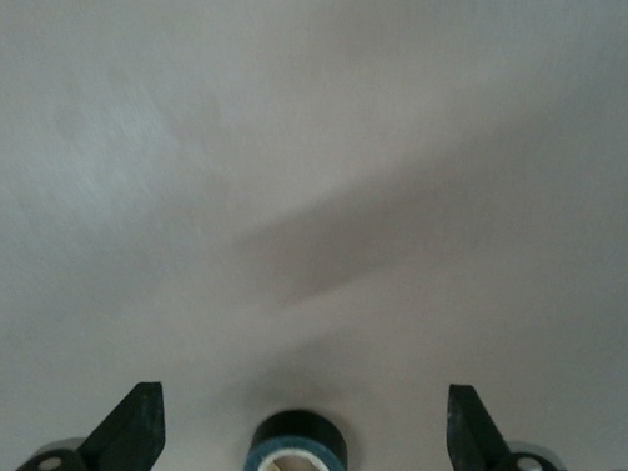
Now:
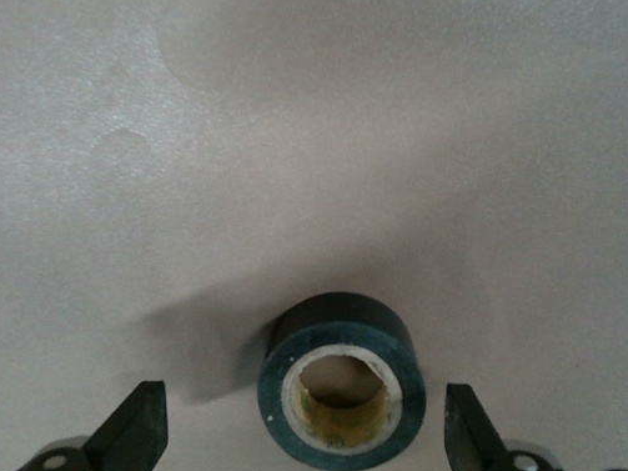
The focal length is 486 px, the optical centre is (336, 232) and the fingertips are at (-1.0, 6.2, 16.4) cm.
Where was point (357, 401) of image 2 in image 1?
out of view
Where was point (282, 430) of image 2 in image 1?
out of view
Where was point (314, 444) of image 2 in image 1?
out of view
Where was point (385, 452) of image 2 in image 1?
out of view
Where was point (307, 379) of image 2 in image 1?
[277, 463]
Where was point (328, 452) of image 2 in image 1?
out of view
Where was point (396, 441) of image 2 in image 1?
out of view
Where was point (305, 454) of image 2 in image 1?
out of view
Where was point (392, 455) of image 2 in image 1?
out of view
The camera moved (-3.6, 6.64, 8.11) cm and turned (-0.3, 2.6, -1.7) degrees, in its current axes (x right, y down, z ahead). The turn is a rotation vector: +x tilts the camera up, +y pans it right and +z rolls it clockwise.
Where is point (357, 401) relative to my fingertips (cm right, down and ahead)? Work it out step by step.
Match in image 1: out of view, so can't triangulate
Estimated depth ≈ 16.3 cm
Right of the camera = (x - centre x) × depth / focal length = (357 - 336) × 16.3 / 486 = 0.7 cm
Down from the camera = (y - centre y) × depth / focal length = (401 - 232) × 16.3 / 486 = 5.7 cm
Offset = (right, down, depth) - fingertips = (0.7, 5.7, 16.3) - (-1.0, 6.2, 16.4) = (1.7, -0.5, -0.1) cm
Is that point where the fingertips would close? yes
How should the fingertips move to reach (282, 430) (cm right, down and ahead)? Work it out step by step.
Match in image 1: out of view, so can't triangulate
Estimated depth ≈ 14.5 cm
Right of the camera = (x - centre x) × depth / focal length = (282 - 336) × 14.5 / 486 = -1.6 cm
Down from the camera = (y - centre y) × depth / focal length = (430 - 232) × 14.5 / 486 = 5.9 cm
Offset = (right, down, depth) - fingertips = (-1.6, 5.9, 14.5) - (-1.0, 6.2, 16.4) = (-0.6, -0.3, -1.9) cm
Is that point where the fingertips would close? yes
